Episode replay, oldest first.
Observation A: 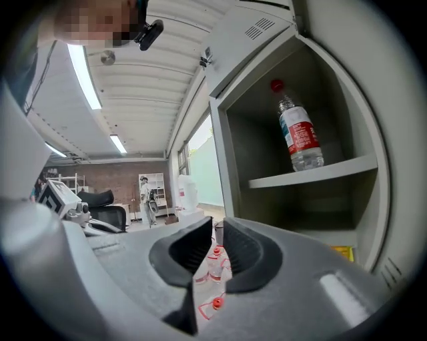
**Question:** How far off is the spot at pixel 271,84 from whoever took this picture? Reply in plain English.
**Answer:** From the viewpoint of this photo, the spot at pixel 271,84 is 0.20 m away.

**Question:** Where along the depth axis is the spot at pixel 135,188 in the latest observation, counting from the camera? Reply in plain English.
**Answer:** The camera depth at the spot at pixel 135,188 in the latest observation is 3.38 m.

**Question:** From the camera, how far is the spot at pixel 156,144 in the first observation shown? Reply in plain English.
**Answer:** Measured from the camera, the spot at pixel 156,144 in the first observation shown is 3.39 m away.

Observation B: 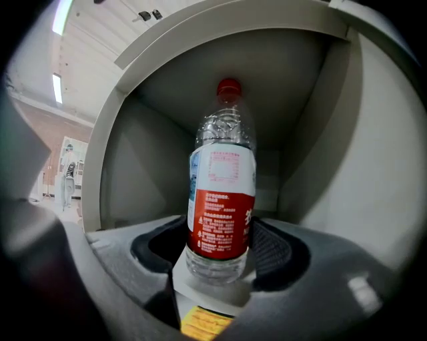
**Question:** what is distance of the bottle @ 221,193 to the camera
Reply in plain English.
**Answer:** The estimated depth of the bottle @ 221,193 from the camera is 0.07 m.

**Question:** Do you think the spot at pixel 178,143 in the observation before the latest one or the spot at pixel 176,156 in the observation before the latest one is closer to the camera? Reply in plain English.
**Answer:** Depth-wise, of the spot at pixel 178,143 in the observation before the latest one and the spot at pixel 176,156 in the observation before the latest one, the nearer is the spot at pixel 178,143 in the observation before the latest one.

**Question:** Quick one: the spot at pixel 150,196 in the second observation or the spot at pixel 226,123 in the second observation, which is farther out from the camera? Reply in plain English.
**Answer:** Of the two, the spot at pixel 226,123 in the second observation and the spot at pixel 150,196 in the second observation, the farther is the spot at pixel 150,196 in the second observation.

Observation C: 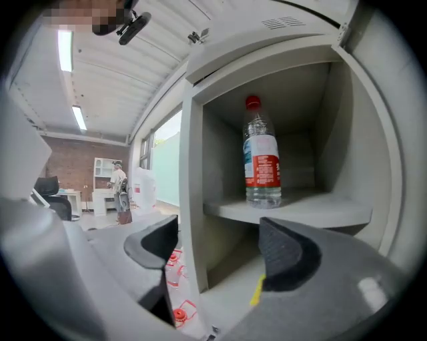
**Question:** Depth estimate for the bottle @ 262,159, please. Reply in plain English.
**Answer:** Measured from the camera, the bottle @ 262,159 is 0.15 m away.

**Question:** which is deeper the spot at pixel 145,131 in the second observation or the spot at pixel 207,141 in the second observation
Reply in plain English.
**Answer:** Between the spot at pixel 145,131 in the second observation and the spot at pixel 207,141 in the second observation, the one lying at greater depth is the spot at pixel 145,131 in the second observation.

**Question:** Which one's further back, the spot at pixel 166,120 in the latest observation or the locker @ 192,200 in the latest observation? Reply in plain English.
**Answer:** Between the spot at pixel 166,120 in the latest observation and the locker @ 192,200 in the latest observation, the more distant from the lens is the spot at pixel 166,120 in the latest observation.

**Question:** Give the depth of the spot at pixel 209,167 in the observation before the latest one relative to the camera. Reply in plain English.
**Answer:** From the lens, the spot at pixel 209,167 in the observation before the latest one is about 0.08 m away.

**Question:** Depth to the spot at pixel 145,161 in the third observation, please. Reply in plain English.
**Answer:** The camera depth at the spot at pixel 145,161 in the third observation is 2.66 m.

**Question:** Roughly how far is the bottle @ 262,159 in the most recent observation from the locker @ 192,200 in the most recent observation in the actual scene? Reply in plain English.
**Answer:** The straight-line distance between the bottle @ 262,159 in the most recent observation and the locker @ 192,200 in the most recent observation is 0.13 m.

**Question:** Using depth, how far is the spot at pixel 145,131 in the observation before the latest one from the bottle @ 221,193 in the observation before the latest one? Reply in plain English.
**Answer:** The distance from the spot at pixel 145,131 in the observation before the latest one to the bottle @ 221,193 in the observation before the latest one is 0.20 m.

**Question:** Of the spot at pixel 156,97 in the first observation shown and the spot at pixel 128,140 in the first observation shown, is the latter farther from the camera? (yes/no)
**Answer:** yes

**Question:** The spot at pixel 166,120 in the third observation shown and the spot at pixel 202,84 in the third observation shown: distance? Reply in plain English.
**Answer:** Measured in 3D, the distance from the spot at pixel 166,120 in the third observation shown to the spot at pixel 202,84 in the third observation shown is 2.31 m.

